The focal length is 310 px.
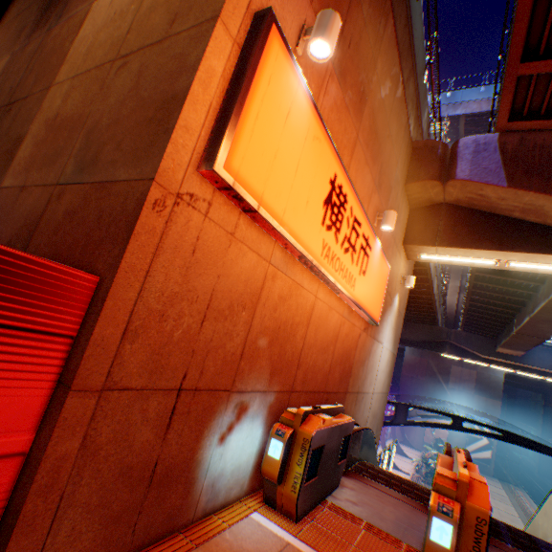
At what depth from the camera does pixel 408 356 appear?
45.8m

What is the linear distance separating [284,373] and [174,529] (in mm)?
2069

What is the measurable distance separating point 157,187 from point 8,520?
88.7 inches

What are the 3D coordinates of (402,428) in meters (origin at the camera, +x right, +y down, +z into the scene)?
(17.37, 20.93, 41.95)

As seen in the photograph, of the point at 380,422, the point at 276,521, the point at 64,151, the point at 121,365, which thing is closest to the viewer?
the point at 121,365

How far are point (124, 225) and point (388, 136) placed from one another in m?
6.90

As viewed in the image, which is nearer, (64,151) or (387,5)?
(64,151)

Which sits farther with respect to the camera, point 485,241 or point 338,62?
point 485,241

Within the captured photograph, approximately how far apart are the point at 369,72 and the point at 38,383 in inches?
258

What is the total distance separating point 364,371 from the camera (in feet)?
27.1

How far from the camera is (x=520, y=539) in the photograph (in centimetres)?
496

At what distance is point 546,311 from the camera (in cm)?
1688

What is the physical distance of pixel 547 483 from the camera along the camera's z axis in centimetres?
4303

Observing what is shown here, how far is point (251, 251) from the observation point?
328 cm

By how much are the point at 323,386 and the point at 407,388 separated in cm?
4523

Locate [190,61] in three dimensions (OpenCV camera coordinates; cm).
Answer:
(-70, -175, 252)

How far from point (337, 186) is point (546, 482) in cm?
6240

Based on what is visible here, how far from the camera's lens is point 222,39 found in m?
2.57

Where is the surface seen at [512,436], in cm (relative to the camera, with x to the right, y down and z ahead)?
(1192, 811, 1539)

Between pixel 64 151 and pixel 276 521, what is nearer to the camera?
pixel 64 151

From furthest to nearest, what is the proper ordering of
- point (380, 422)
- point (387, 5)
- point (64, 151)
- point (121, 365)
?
1. point (380, 422)
2. point (387, 5)
3. point (64, 151)
4. point (121, 365)

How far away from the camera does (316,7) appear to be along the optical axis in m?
3.76

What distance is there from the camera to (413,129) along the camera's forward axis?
983 centimetres
